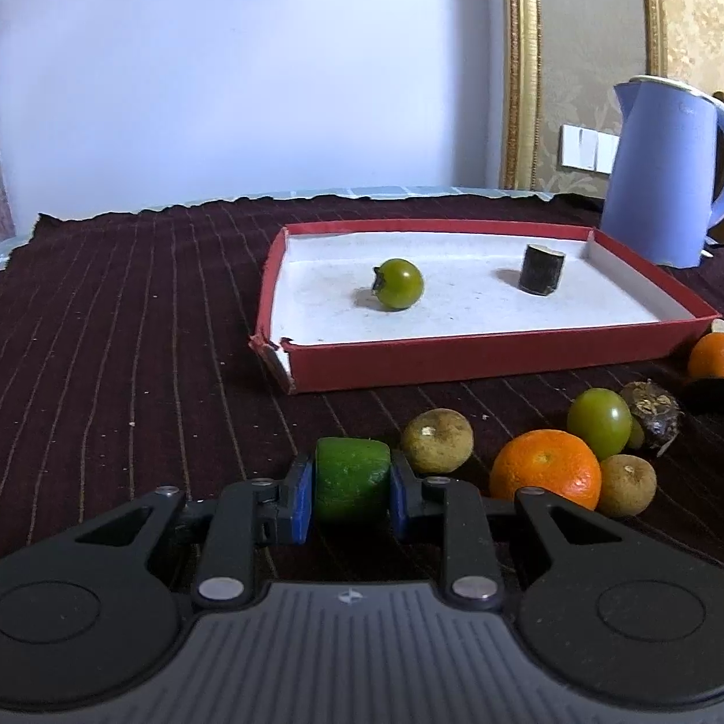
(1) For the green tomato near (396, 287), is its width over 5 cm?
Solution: No
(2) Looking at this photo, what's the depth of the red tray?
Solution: 36.9 cm
